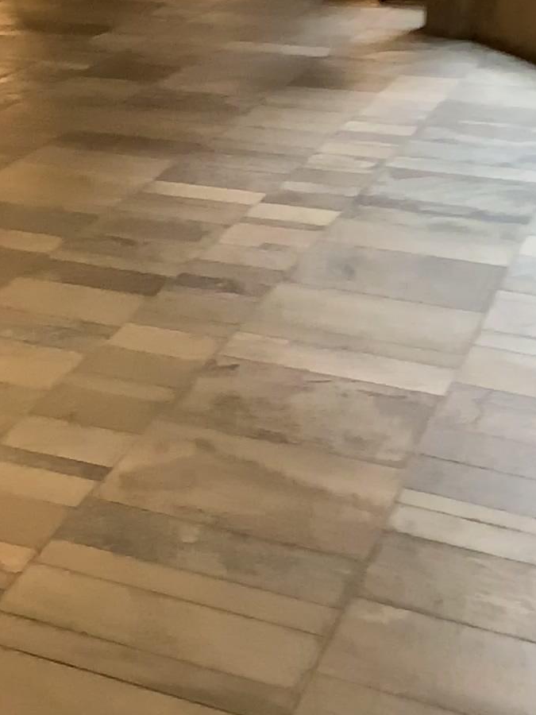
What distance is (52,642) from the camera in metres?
2.28

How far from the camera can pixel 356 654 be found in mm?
2274

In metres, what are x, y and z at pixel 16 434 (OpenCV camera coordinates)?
(-0.58, 0.18, 2.92)

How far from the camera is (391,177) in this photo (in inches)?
178

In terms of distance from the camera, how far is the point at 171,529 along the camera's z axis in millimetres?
2594

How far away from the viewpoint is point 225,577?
8.07ft

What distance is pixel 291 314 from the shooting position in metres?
3.49

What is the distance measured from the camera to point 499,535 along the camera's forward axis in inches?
102

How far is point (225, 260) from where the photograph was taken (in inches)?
150

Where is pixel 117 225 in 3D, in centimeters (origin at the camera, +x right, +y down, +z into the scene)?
(-49, -43, 409)

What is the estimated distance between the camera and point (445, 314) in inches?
138
